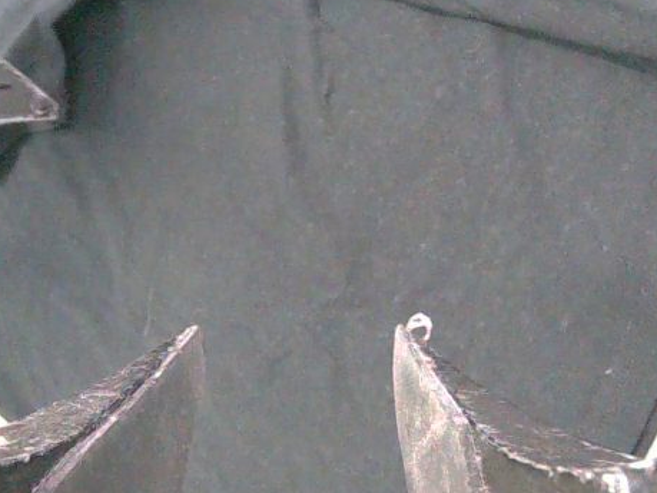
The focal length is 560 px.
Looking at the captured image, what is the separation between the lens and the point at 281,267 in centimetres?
31.8

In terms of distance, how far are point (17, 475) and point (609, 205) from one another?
253mm

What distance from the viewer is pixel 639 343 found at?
0.236 metres

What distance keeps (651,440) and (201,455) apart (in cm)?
23.1

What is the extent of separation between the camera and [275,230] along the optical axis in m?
0.324

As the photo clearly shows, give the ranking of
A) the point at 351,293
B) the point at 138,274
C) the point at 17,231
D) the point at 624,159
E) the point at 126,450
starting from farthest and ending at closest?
the point at 17,231
the point at 138,274
the point at 351,293
the point at 624,159
the point at 126,450

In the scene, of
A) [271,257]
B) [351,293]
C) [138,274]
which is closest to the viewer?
[351,293]

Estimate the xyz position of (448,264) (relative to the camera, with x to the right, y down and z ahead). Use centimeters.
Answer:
(5.9, 0.9, 27.8)

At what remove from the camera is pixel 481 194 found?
27.6cm

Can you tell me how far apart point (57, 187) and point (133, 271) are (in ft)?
0.343

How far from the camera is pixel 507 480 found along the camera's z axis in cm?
5.9

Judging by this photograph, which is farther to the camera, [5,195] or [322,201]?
[5,195]

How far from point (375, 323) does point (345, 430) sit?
5.7cm

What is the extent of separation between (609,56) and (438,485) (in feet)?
0.791

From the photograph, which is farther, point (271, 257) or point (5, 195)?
point (5, 195)

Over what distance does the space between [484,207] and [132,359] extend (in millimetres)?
235

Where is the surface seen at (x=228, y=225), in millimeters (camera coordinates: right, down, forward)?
(-60, -12, 339)

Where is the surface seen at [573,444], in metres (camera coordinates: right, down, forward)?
(0.033, 0.027, 0.076)

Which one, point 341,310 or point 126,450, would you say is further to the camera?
point 341,310

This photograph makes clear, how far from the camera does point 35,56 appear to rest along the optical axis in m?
0.410

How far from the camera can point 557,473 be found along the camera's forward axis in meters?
0.046

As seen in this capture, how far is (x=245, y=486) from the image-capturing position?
1.000ft

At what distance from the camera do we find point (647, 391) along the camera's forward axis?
23.2cm
